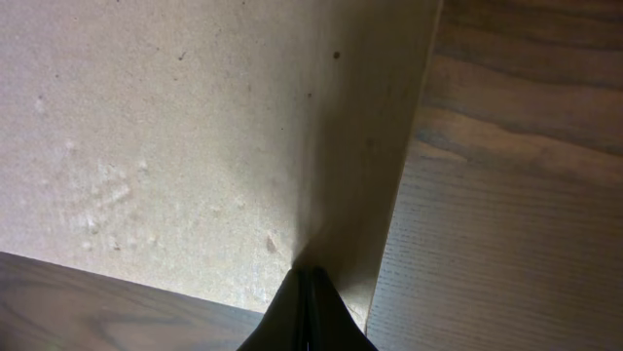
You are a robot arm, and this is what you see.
Question: Check: pixel [63, 291] nearer than 20 cm to camera? Yes or no?
Answer: no

Question: Pixel [492, 233] — depth in centimetres?
Answer: 18.5 cm

Question: What is the depth value of pixel [511, 321] in centimetres?
Answer: 20.3 cm

Question: Any idea how far pixel [402, 189] is from pixel [530, 83] in centimetres?
Answer: 8.2 cm

Question: What's the spatial distance between pixel [511, 321] and pixel [492, 233] in centimetres?
Answer: 6.8 cm

